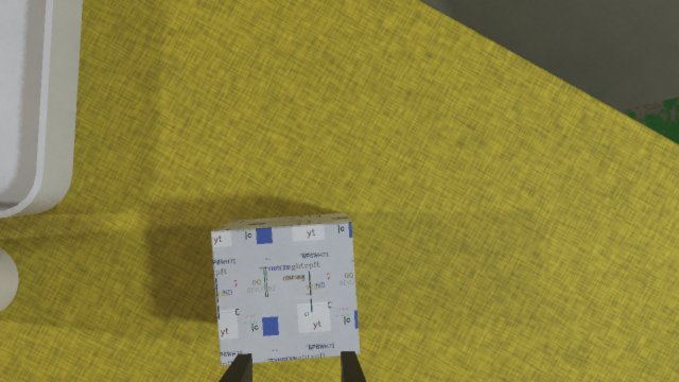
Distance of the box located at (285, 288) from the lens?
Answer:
24.5 centimetres
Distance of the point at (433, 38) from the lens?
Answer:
31.4 centimetres
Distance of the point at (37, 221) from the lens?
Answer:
30.5 centimetres
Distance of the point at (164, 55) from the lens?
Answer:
30.6 centimetres
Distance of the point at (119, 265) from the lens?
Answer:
30.8 centimetres
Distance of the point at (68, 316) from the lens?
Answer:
30.7 centimetres
